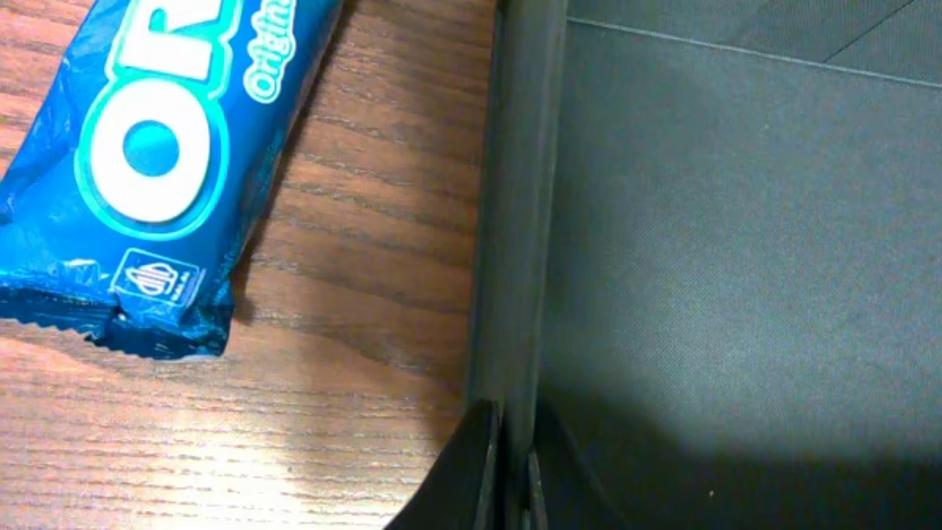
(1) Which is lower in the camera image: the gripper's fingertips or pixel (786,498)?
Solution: pixel (786,498)
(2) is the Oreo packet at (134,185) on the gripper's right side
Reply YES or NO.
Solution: NO
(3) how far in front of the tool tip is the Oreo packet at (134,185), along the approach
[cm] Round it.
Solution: 3 centimetres
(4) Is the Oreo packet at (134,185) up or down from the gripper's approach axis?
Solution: up
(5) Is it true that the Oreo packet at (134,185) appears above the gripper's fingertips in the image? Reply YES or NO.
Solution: YES
